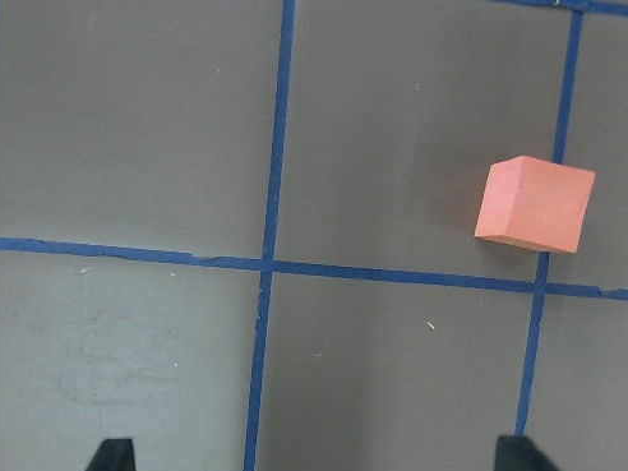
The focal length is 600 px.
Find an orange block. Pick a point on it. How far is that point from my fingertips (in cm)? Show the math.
Where the fingertips would meet: pixel (314, 449), depth ≈ 15.9 cm
Orange block: pixel (534, 203), depth ≈ 45.3 cm
Forward = object depth − fingertip depth = 45.3 − 15.9 = 29.4 cm
Right of the fingertips ≈ 18.8 cm
Down from the fingertips ≈ -11.5 cm
Total distance = √(forward² + right² + down²) = √(29.4² + 18.8² + (-11.5)²) = 36.7 cm
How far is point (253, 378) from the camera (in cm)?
51.8
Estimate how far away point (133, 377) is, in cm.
51.2
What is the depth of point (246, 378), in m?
0.517
